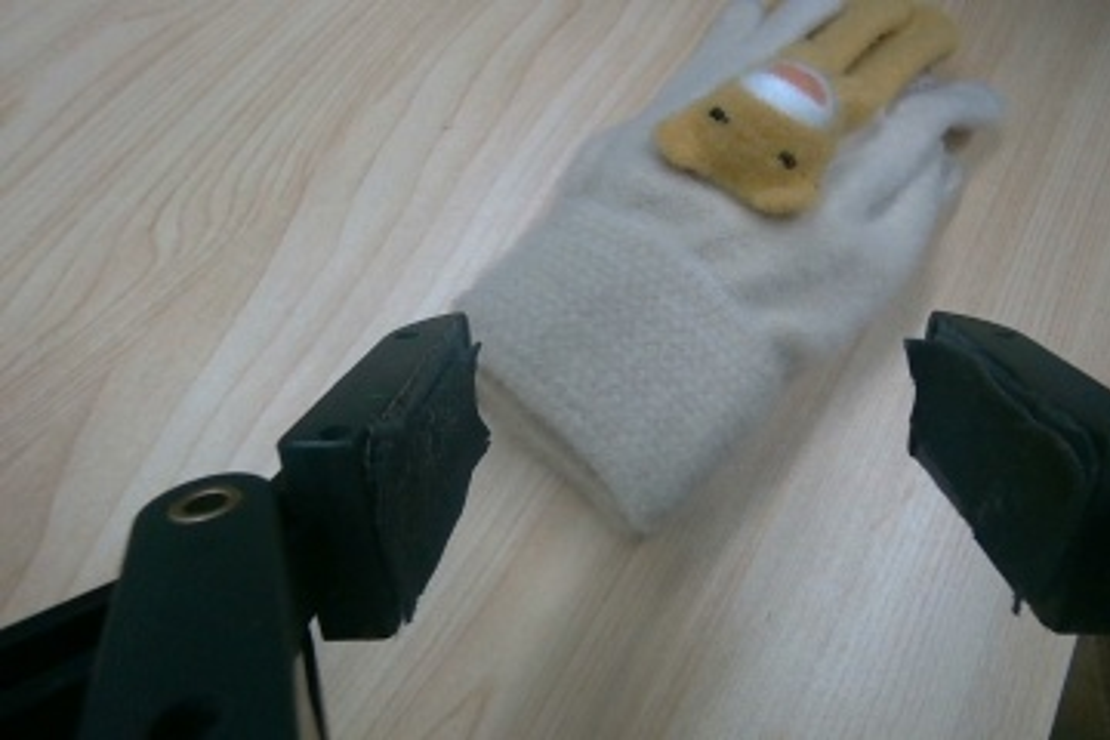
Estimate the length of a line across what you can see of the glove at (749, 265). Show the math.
Physical span: about 8.4 cm
Edges: (615, 131), (833, 349)
Span in the image = sqrt((833 - 615)^2 + (349 - 131)^2) = 308 px
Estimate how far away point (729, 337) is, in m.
0.165
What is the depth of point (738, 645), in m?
0.168
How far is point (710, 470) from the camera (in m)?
0.169
